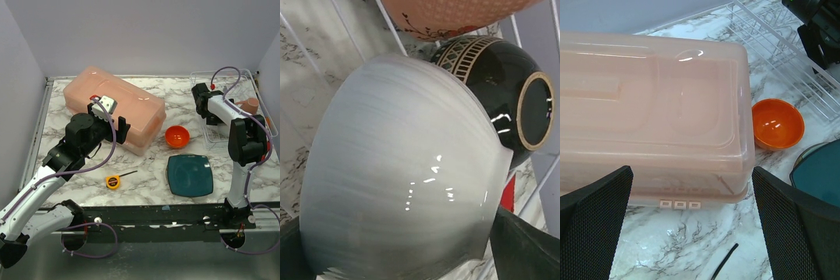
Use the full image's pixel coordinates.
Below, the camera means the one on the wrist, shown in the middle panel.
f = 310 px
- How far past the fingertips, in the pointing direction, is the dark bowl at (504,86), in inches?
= 3.2
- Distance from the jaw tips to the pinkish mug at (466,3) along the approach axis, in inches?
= 3.5
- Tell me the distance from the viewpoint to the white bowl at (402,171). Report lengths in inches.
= 4.0
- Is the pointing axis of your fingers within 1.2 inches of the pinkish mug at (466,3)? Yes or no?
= No.
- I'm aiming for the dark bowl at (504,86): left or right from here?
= right
